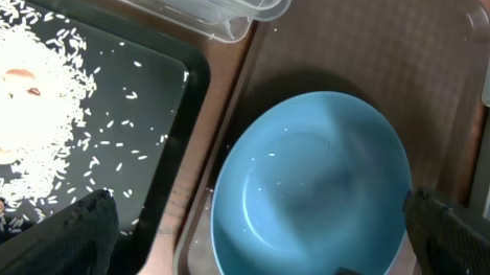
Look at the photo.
> Measure how far the blue dish located at (312, 187) is from the gripper's fingertips.
25.9 cm
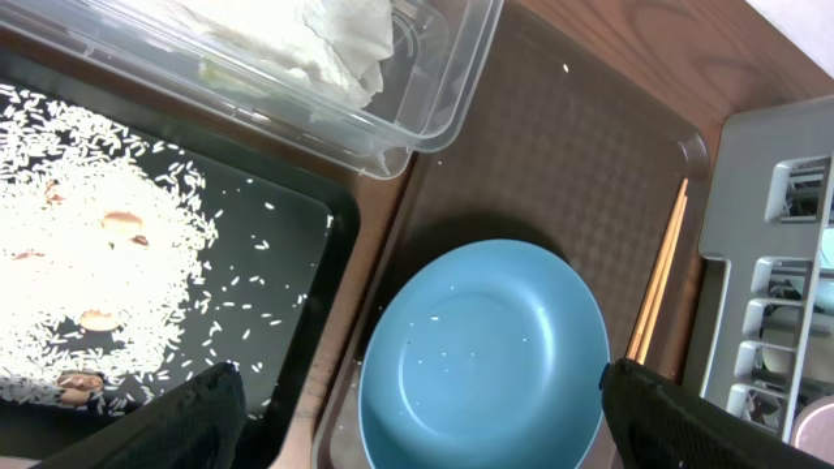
> Measure how far the blue dish located at (488, 353) is from the gripper's fingertips.
25.7 cm
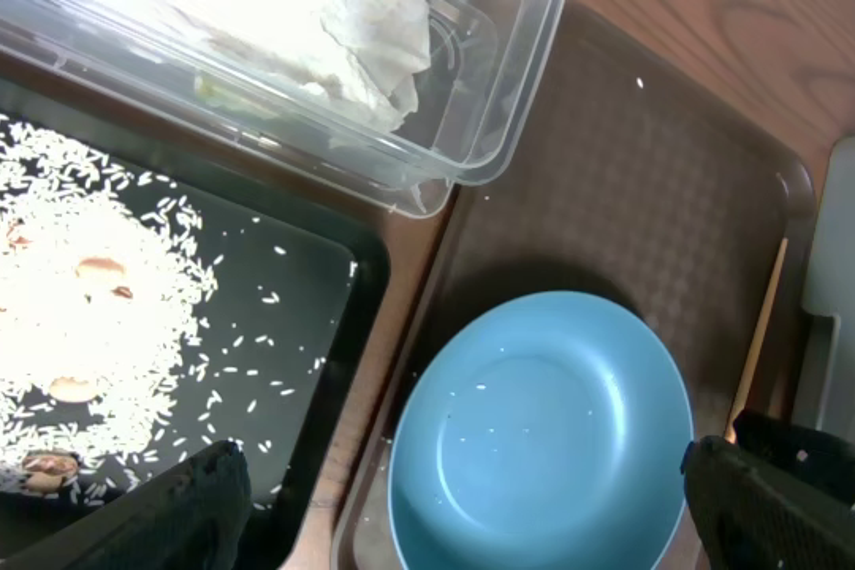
> Measure how far the blue dish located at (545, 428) is from the gripper's fingertips.
25.7 cm
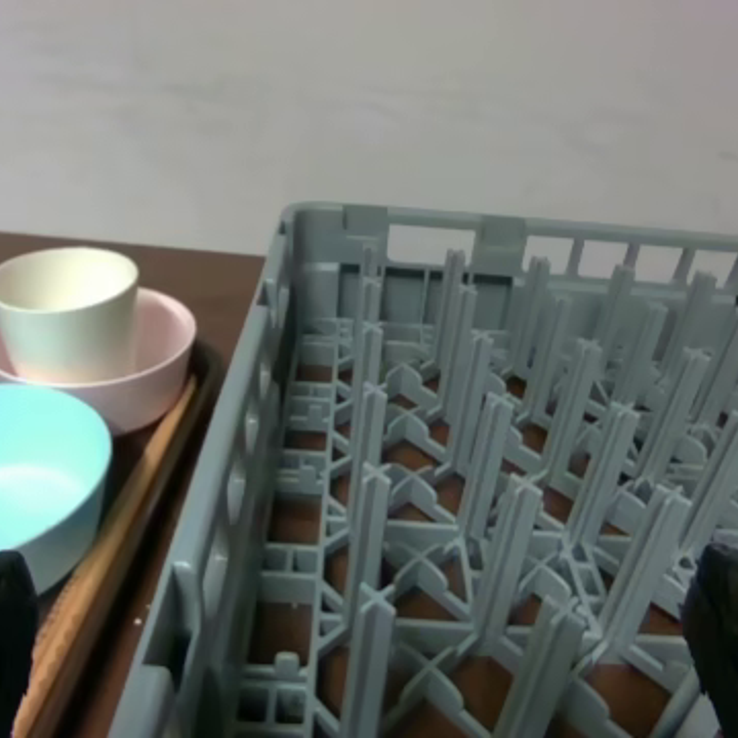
> Measure how far the pinkish bowl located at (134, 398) is from the gripper's fingertips.
28.2 cm
